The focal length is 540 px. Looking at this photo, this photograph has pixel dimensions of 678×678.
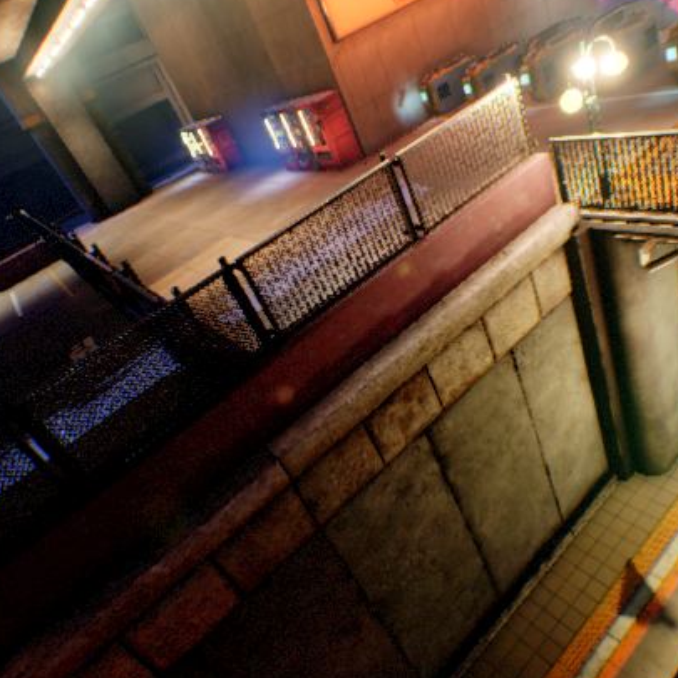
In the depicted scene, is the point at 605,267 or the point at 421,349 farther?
the point at 605,267

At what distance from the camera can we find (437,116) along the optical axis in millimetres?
16321

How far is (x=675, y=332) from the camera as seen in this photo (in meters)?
9.76

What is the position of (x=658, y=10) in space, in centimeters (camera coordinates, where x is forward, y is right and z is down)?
(1458, 903, -927)

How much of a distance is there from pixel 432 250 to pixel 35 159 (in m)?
33.0

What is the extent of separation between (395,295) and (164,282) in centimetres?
842

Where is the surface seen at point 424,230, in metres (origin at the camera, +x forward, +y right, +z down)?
(7.20, 1.17, -1.49)

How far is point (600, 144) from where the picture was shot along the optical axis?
24.0 feet

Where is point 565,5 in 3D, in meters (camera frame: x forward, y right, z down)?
(18.63, 8.12, -11.98)

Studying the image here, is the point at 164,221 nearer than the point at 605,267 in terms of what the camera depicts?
No

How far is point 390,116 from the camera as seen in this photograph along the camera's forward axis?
621 inches

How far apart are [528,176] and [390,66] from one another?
365 inches

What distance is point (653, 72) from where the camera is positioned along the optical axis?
467 inches

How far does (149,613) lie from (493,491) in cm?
567

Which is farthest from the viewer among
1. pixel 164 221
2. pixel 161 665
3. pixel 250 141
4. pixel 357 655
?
pixel 250 141

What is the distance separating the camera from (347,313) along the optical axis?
22.2 ft

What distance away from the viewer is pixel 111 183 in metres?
24.3

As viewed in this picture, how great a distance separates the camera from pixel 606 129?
1032 cm

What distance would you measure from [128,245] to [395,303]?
14.5 metres

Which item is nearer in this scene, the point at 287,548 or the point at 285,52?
the point at 287,548

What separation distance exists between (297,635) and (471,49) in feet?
55.8

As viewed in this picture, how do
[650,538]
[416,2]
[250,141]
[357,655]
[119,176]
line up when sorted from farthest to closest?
[119,176] > [250,141] > [416,2] > [650,538] > [357,655]

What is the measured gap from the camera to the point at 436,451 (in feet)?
26.6
